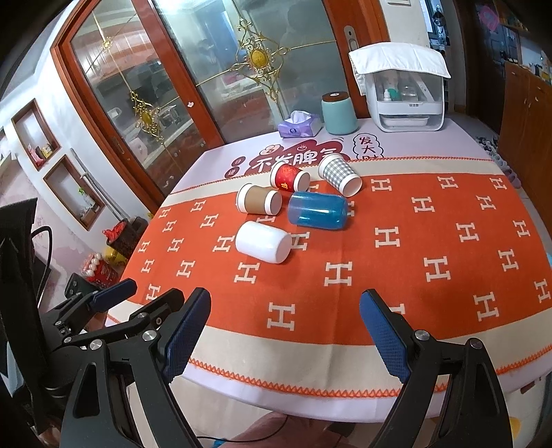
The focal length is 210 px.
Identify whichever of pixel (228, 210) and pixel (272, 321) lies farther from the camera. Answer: pixel (228, 210)
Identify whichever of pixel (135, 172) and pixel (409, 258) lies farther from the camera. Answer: pixel (135, 172)
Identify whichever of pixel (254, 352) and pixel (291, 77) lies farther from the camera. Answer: pixel (291, 77)
